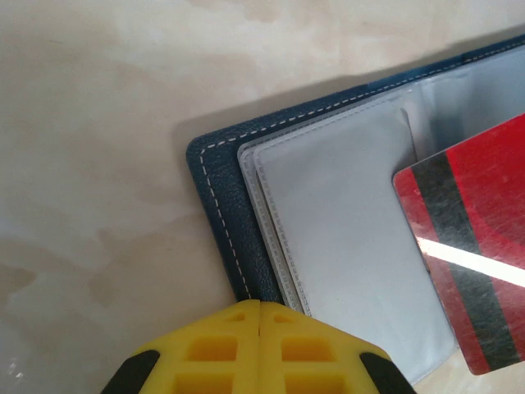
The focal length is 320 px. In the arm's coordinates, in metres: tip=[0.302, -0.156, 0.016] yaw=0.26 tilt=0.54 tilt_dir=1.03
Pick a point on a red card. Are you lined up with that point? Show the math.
Red card: pixel (472, 263)
Where the gripper would land: (257, 315)
Error right in the image: about 0.073 m
Error up in the image: about 0.013 m
Image right, in the arm's axes = (cos(yaw), sin(yaw)) = (cos(0.26), sin(0.26)) = (0.966, 0.257)
Image up, in the arm's axes = (-sin(yaw), cos(yaw)) = (-0.257, 0.966)
Move = error right * image right + error up * image up = 0.073 * (0.966, 0.257) + 0.013 * (-0.257, 0.966) = (0.067, 0.031) m
New position = tip + move = (0.302, -0.156) + (0.067, 0.031) = (0.369, -0.125) m
Length of the move = sqrt(0.067^2 + 0.031^2) = 0.074 m
Lined up (within 0.02 m)? 0.074 >= 0.02, so no
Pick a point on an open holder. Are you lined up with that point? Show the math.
Open holder: pixel (215, 213)
Where the gripper would land: (257, 315)
Error right in the image: about -0.012 m
Error up in the image: about 0.031 m
Image right, in the arm's axes = (cos(yaw), sin(yaw)) = (cos(0.26), sin(0.26)) = (0.966, 0.257)
Image up, in the arm's axes = (-sin(yaw), cos(yaw)) = (-0.257, 0.966)
Move = error right * image right + error up * image up = -0.012 * (0.966, 0.257) + 0.031 * (-0.257, 0.966) = (-0.020, 0.027) m
New position = tip + move = (0.302, -0.156) + (-0.020, 0.027) = (0.282, -0.129) m
Length of the move = sqrt((-0.020)^2 + 0.027^2) = 0.034 m
Lined up (within 0.02 m)? 0.034 >= 0.02, so no
